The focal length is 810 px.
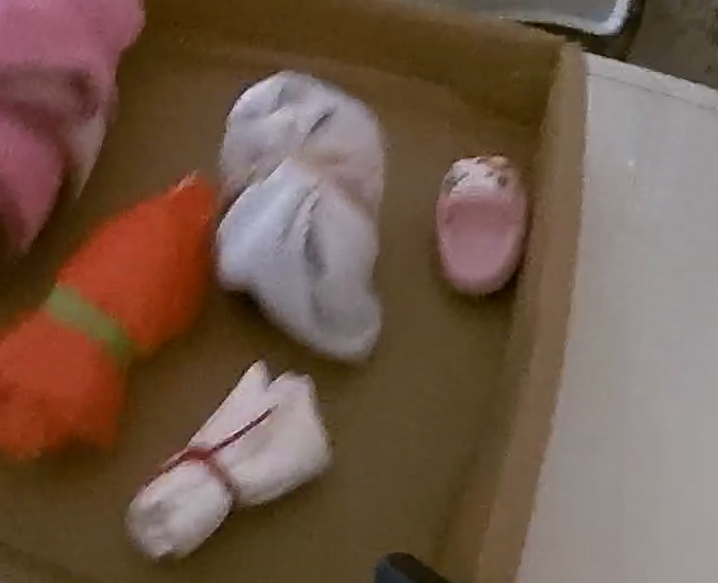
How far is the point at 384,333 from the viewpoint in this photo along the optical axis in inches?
9.13

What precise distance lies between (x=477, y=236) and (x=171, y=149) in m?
0.11

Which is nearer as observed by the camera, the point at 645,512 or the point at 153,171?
the point at 645,512

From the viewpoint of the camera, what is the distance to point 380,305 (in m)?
0.24

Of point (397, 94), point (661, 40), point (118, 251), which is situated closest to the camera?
point (118, 251)

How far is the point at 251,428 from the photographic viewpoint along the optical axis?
7.42 inches

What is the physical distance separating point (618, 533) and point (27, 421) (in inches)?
5.88

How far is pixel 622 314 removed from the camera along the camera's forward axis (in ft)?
0.78

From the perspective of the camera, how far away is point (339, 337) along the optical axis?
0.22 meters

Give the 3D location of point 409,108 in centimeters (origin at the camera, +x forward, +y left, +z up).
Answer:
(30.1, -2.0, 6.8)

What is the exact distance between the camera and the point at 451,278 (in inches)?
9.54

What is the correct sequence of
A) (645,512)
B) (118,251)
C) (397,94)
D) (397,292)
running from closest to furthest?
(645,512), (118,251), (397,292), (397,94)

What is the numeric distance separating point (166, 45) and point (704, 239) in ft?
0.71

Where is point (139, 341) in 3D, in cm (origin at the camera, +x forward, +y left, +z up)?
(20.7, 5.7, -1.3)

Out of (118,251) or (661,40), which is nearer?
(118,251)

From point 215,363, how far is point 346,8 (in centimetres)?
15.9

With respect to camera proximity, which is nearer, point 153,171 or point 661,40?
point 153,171

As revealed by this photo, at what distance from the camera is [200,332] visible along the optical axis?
0.23 metres

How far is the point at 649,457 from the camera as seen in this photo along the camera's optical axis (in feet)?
0.68

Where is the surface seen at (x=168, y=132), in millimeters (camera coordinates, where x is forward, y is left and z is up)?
(277, 65, 57)

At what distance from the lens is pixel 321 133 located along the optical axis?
243 millimetres

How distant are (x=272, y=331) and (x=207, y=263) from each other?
1.07 inches

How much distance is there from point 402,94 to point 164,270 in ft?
0.44
